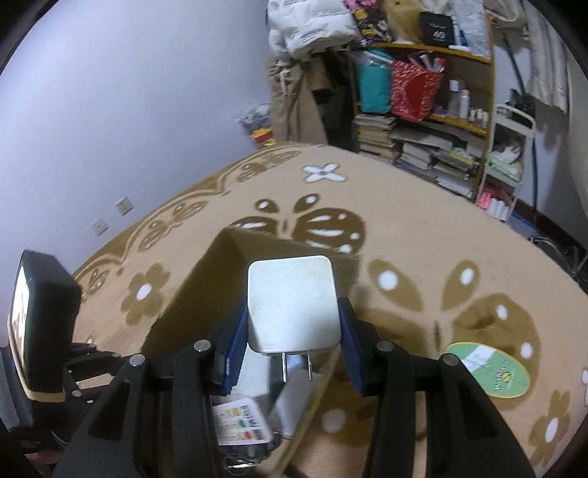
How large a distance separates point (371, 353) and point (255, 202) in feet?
1.269

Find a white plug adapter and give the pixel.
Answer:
[292,302]

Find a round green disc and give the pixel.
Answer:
[493,370]

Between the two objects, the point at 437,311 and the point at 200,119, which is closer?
the point at 437,311

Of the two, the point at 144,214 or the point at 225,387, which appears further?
the point at 144,214

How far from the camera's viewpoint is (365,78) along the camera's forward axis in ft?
2.481

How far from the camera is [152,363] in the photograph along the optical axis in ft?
0.214

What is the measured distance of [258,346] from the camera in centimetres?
10.1

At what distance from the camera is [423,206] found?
345 mm

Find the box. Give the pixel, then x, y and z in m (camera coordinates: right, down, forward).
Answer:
(206,279), at (-0.086, 0.035, 0.213)

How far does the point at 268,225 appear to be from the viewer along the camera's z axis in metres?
0.370

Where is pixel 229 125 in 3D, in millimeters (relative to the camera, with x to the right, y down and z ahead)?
(-373, -701, 1171)

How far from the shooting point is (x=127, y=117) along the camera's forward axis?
2.628ft

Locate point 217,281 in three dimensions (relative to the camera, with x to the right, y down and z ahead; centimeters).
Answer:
(-7.9, 3.9, 22.8)

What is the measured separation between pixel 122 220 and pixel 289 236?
1210mm

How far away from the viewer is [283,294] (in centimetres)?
11.1

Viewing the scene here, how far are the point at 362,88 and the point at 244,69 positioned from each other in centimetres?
72.0

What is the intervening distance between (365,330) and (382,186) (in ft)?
1.223

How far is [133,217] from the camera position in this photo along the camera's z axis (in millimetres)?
1079

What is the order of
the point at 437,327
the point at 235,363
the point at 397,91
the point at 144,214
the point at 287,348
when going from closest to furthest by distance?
the point at 235,363 < the point at 287,348 < the point at 437,327 < the point at 397,91 < the point at 144,214
